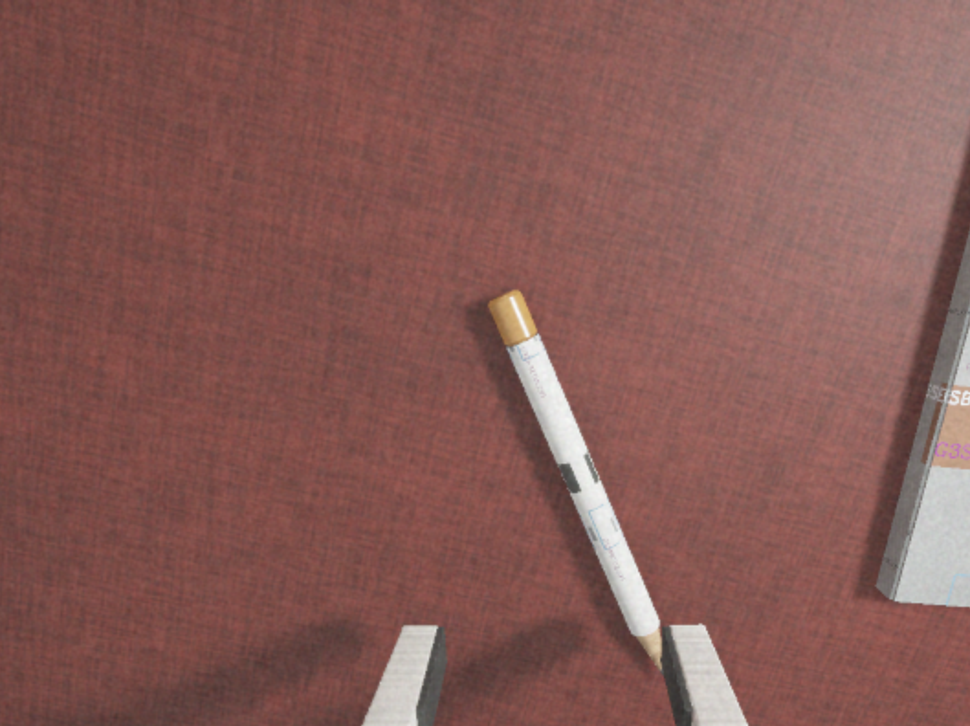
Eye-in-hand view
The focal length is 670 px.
Prompt: Where along the depth axis is the pen at [576, 468], counting from the camera in centimeters? No need to be exact.
Response: Measured from the camera, the pen at [576, 468] is 19 cm away.

Prompt: Is 7 cm more than the distance from the fingertips to the point at [589, 534]?
Response: Yes.

Prompt: The pen at [576, 468]: lateral and vertical shift needed to align the TCP in centimeters? No need to be exact.
Response: Lining the jaws up with the pen at [576, 468] requires a translation of 1 cm right and 5 cm up.

Prompt: Find: distance between gripper tips and the point at [488, 114]. (Unit: centimeters) No need to be exact.
Response: Measured at the fingertips, my distance to the point at [488, 114] is 14 cm.

Prompt: What is the projected distance from the fingertips to the point at [600, 521] along the approach direction in centimeters? No need to be exact.
Response: The gripper's remaining advance to be level with the point at [600, 521] is 2 cm.

